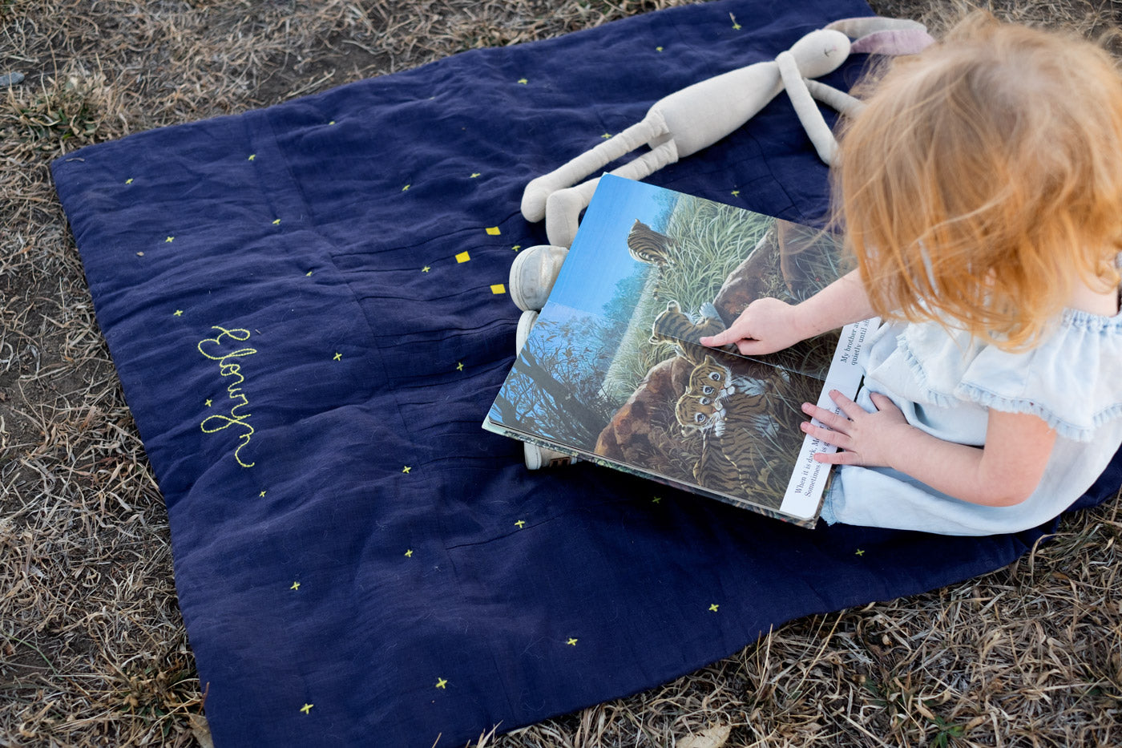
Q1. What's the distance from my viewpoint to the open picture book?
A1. roughly 0.999 m

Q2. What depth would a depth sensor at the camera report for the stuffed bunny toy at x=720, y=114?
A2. roughly 1.194 m

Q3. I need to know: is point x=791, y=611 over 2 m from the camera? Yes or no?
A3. no

